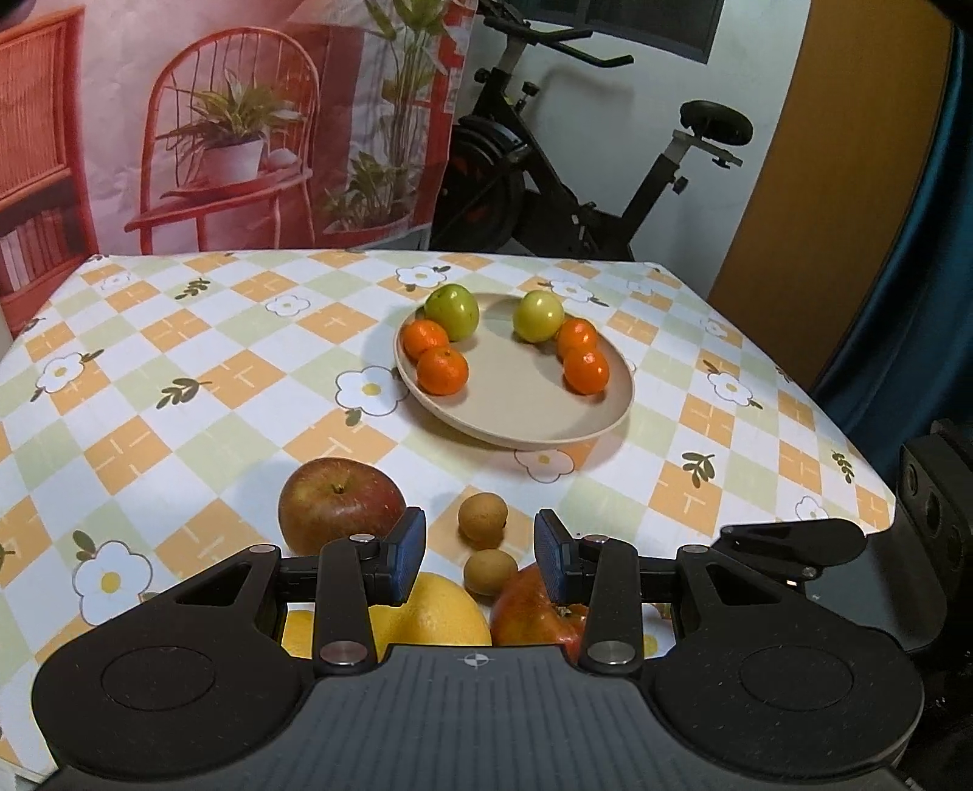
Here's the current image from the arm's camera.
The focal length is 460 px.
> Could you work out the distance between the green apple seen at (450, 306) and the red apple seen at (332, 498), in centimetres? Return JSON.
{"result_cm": 22}
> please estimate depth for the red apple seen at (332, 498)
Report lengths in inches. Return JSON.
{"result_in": 8}
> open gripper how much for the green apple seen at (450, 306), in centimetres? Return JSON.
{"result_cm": 5}
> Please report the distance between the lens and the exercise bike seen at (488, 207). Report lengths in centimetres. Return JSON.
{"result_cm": 136}
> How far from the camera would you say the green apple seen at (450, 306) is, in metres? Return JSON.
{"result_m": 0.36}
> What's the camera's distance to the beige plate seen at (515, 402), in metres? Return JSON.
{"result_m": 0.35}
